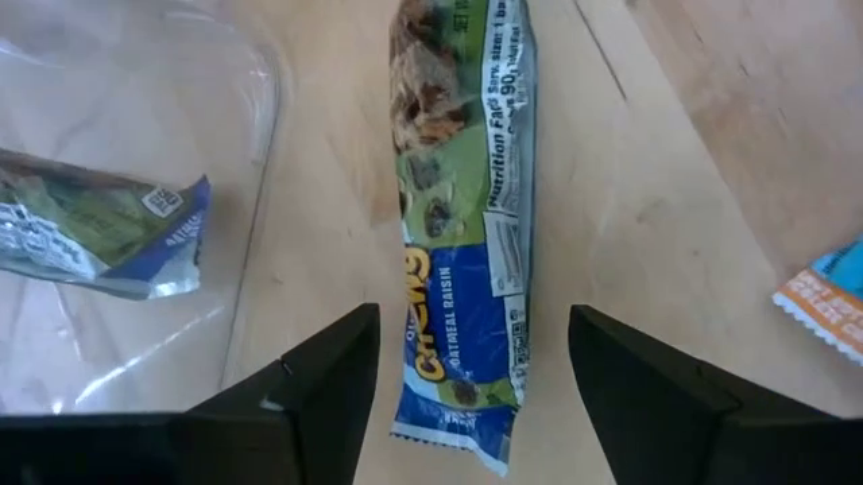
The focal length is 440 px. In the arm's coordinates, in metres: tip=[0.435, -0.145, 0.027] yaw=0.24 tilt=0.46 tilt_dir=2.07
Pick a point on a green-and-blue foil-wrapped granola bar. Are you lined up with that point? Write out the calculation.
Green-and-blue foil-wrapped granola bar: pixel (464, 231)
Spot straight below the gripper: (475, 322)
Error right in the picture ≈ -0.001 m
Error up in the picture ≈ 0.021 m
Picture right, in the arm's axes = (cos(yaw), sin(yaw)) = (cos(0.24), sin(0.24)) = (0.971, 0.238)
Picture up, in the arm's axes = (-sin(yaw), cos(yaw)) = (-0.238, 0.971)
Move = error right × picture right + error up × picture up = -0.001 × (0.971, 0.238) + 0.021 × (-0.238, 0.971) = (-0.006, 0.020) m
Target = tip + move = (0.435, -0.145) + (-0.006, 0.020) = (0.429, -0.125) m
Distance to move = √((-0.006)² + 0.020²) = 0.021 m
Lined up (within 0.02 m)? 0.021 ≥ 0.02, so no
